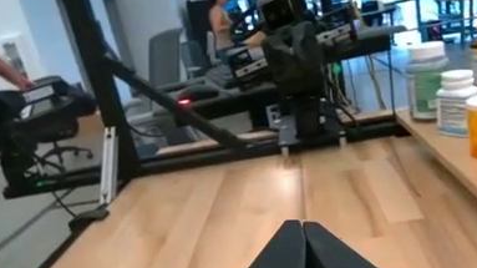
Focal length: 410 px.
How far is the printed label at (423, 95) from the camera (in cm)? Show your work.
Real span ≈ 7.0 cm
Endpoints: (423, 72), (423, 119)
Span in the image = 119 − 72 = 47 px
Distance = focal length × real span / span in the image = 410 × 7.0 / 47 = 61.1 cm
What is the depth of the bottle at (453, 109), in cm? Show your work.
Real span ≈ 8.9 cm
Endpoints: (447, 135), (463, 70)
Span in the image = √((463 − 447)² + (135 − 70)²) = 67 px
Distance = focal length × real span / span in the image = 410 × 8.9 / 67 = 54.5 cm
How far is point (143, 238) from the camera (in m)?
0.55
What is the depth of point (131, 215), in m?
0.63
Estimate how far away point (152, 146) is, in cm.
85.6
